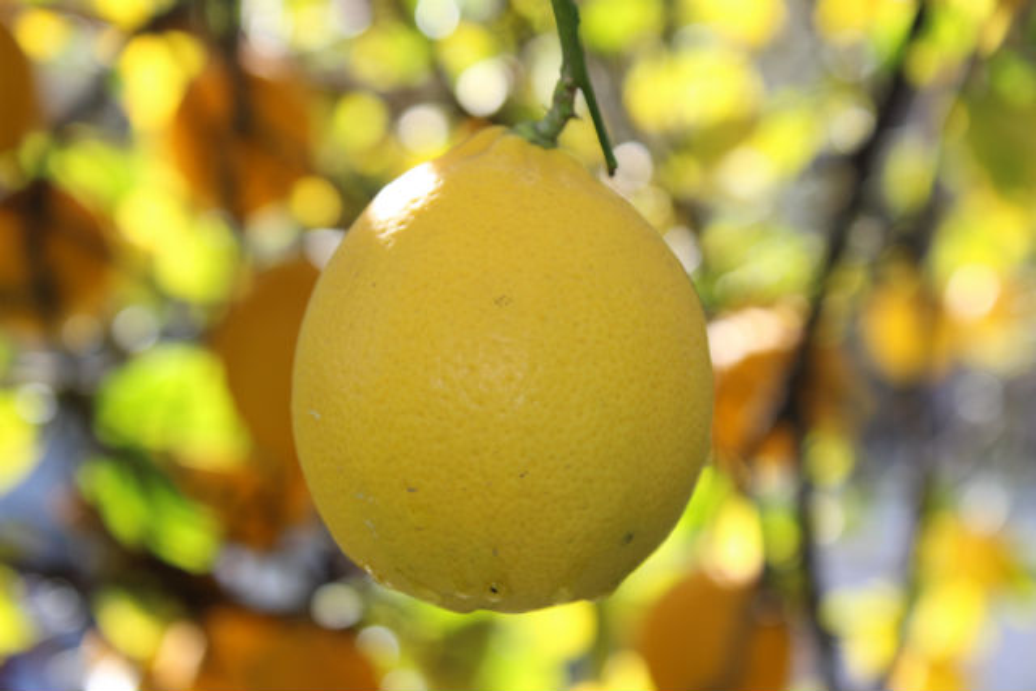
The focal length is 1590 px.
The lemon seen at column 502, row 384 lies at a distance from the spot at pixel column 463, row 193 of about 0.04 meters.
Measured from the camera, the lemon seen at column 502, row 384 is 0.27 meters away.
The spot at pixel column 489, row 227 has a depth from the camera of 0.28 meters.
The camera sees the spot at pixel column 463, row 193 at a depth of 0.29 meters.
